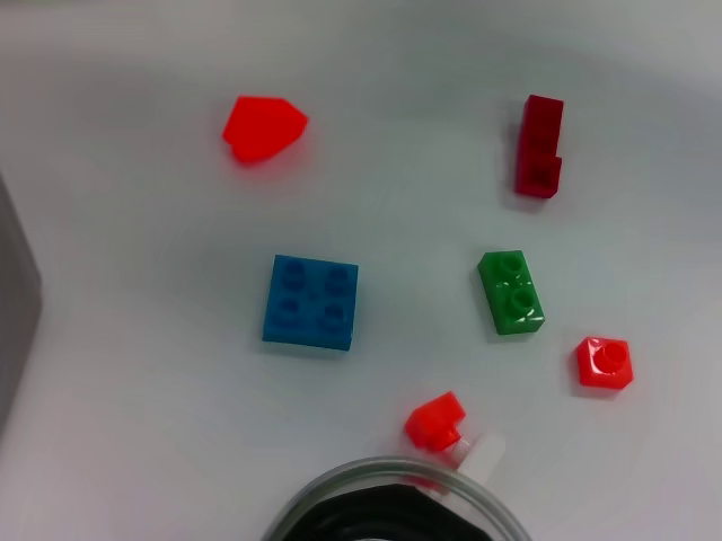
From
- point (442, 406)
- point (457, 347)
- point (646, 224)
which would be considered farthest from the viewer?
point (646, 224)

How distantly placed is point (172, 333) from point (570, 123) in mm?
205

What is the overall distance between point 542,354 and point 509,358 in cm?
1.3

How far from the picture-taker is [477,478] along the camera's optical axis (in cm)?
21.5

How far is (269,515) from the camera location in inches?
8.56

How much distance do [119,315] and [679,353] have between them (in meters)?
0.21

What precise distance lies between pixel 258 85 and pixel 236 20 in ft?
0.14

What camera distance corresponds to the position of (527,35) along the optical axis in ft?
1.16

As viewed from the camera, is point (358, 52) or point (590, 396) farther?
point (358, 52)

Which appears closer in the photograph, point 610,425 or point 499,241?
point 610,425

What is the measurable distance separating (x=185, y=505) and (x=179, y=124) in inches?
6.31

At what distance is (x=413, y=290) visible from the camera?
0.875ft

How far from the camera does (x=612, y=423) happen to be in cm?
24.7

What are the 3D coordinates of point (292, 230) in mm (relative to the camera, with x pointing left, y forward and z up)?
(25, 275, 18)

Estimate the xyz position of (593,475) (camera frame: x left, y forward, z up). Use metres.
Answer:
(-0.081, 0.236, -0.068)

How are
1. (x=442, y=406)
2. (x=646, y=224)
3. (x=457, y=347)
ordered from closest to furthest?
(x=442, y=406), (x=457, y=347), (x=646, y=224)

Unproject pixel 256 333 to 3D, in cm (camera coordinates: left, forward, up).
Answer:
(3.6, 25.0, -2.1)

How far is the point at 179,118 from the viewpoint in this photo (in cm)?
29.8

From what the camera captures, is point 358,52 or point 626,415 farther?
point 358,52

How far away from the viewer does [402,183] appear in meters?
0.29

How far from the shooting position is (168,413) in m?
0.23

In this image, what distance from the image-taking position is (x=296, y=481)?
22.4 centimetres

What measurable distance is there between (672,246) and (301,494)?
0.612ft
